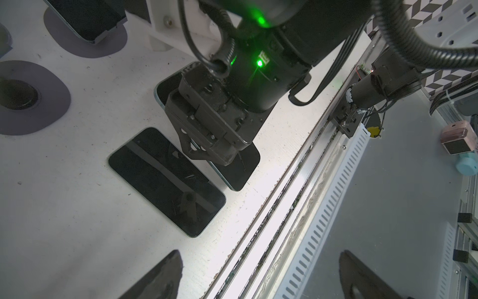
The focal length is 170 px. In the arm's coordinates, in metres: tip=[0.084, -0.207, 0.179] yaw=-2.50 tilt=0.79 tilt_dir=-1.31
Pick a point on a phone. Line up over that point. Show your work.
Phone: at (243, 168)
Spot straight below the gripper: (214, 229)
Gap right in the picture ≈ 0.042 m
Gap up in the picture ≈ 0.087 m
Picture right, in the arm's axes = (cos(yaw), sin(yaw)) = (cos(-2.50), sin(-2.50)) = (-0.801, -0.598)
Picture up, in the arm's axes = (-sin(yaw), cos(yaw)) = (0.598, -0.801)
Move = gap right × picture right + gap up × picture up = 0.042 × (-0.801, -0.598) + 0.087 × (0.598, -0.801) = (0.018, -0.095) m
Goal = tip + move = (0.084, -0.207) + (0.018, -0.095) = (0.102, -0.302) m
Distance to move = √(0.018² + (-0.095)²) = 0.097 m
Lined up to begin with (within 0.02 m)? 0.097 ≥ 0.02, so no
